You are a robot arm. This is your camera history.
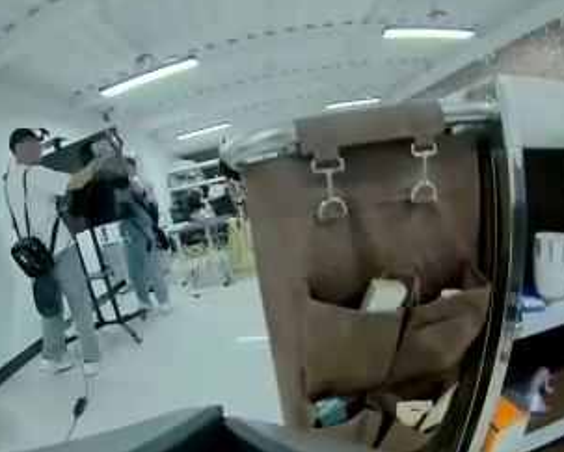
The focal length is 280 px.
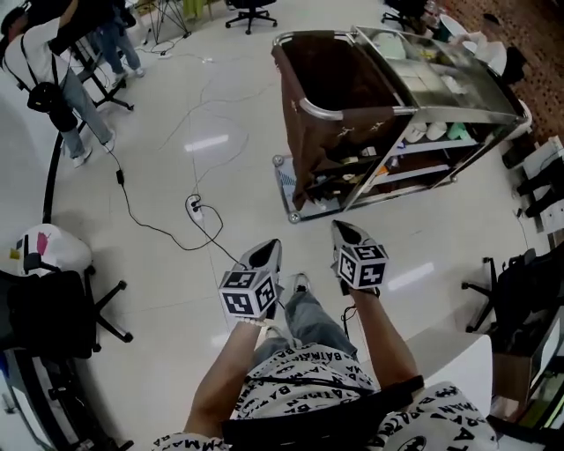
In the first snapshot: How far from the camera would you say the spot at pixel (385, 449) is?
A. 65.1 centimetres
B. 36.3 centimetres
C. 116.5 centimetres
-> B. 36.3 centimetres
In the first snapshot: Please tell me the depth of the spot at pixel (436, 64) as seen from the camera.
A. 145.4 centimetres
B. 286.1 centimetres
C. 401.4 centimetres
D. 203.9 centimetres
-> C. 401.4 centimetres
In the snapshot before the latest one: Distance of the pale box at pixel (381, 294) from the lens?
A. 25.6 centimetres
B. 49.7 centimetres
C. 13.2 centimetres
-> A. 25.6 centimetres
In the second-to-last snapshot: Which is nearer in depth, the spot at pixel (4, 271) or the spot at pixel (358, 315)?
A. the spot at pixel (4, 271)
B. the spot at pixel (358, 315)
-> B. the spot at pixel (358, 315)
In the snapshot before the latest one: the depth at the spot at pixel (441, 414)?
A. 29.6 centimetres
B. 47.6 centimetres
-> A. 29.6 centimetres
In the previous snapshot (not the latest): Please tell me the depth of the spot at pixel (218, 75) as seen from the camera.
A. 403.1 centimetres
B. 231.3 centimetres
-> A. 403.1 centimetres
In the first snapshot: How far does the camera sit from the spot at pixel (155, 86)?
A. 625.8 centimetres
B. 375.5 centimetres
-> B. 375.5 centimetres
